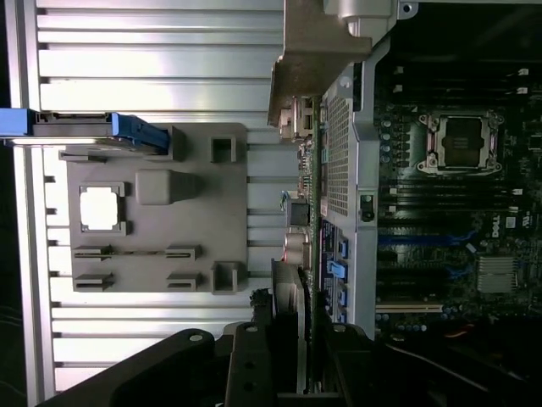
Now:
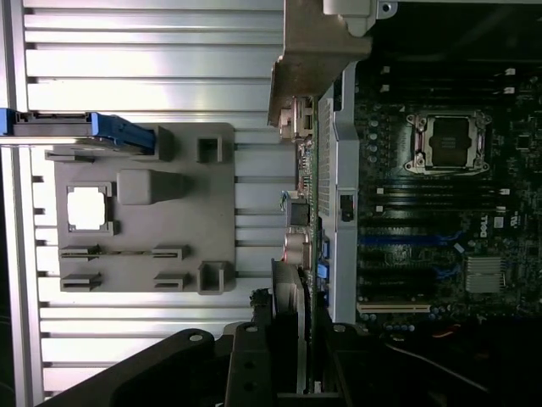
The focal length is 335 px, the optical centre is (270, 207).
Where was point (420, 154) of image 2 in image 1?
[433, 154]
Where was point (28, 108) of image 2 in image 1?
[41, 109]
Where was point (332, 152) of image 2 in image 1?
[351, 152]
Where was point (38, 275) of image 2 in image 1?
[50, 276]
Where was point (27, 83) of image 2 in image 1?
[40, 83]
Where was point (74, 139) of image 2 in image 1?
[94, 139]
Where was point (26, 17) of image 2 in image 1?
[39, 17]
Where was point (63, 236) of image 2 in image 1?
[76, 237]
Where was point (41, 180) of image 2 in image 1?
[53, 180]
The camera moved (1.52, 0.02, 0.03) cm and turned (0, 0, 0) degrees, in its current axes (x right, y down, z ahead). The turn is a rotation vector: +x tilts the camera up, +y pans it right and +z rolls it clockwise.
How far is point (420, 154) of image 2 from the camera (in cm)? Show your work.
In image 1: (433, 154)
Lens distortion: small
With the camera's turn undone = (433, 154) rotated by (0, 0, 0) degrees = (433, 154)
Shift in x = 433 − 420 = 13 px
Pixels from centre = 433 − 270 = 163 px
Depth = (focal length × move right − pixels from centre × move ahead) / shift = (335 × 1.52 − 163 × 0.03) / 13 = (509.2 − 4.89) / 13 = 504.31 / 13 = 38.8 cm
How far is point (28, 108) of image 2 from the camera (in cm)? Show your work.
In image 1: (41, 109)
Lens distortion: small
With the camera's turn undone = (41, 109) rotated by (0, 0, 0) degrees = (41, 109)
Shift in x = 41 − 28 = 13 px
Pixels from centre = 41 − 270 = -229 px
Depth = (focal length × move right − pixels from centre × move ahead) / shift = (335 × 1.52 − (-229) × 0.03) / 13 = (509.2 − (-6.87)) / 13 = 516.07 / 13 = 39.7 cm
